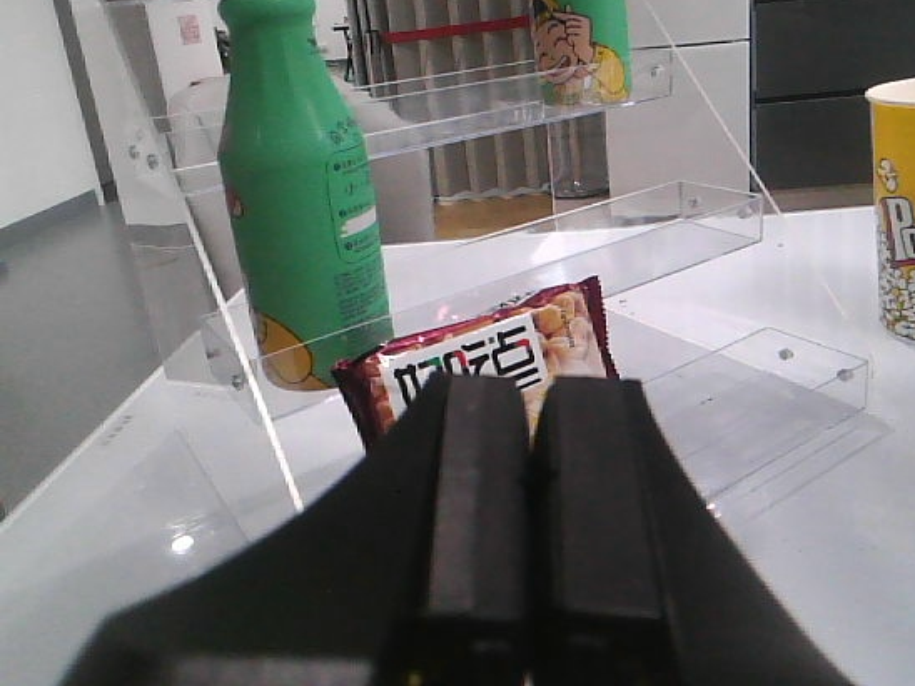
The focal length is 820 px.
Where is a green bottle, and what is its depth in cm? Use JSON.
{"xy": [296, 167], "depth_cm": 35.6}
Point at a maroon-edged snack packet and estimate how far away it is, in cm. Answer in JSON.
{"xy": [483, 363], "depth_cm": 37.7}
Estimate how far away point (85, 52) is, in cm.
47.7
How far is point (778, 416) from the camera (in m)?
0.521
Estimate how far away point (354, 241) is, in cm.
37.7
